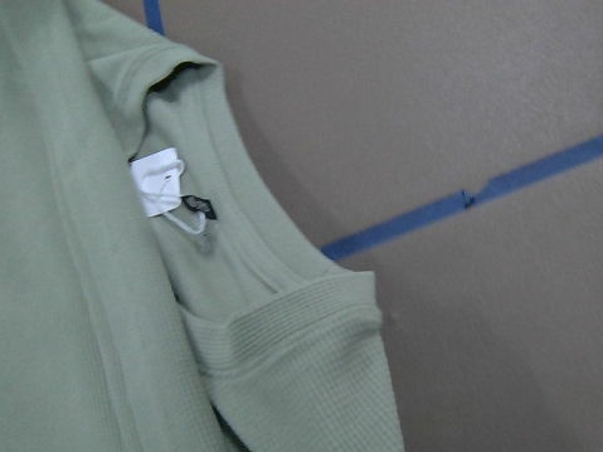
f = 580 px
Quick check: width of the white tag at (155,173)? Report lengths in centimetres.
Something like 2.2 cm.

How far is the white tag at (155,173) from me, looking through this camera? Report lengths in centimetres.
I'd estimate 30.2 cm.

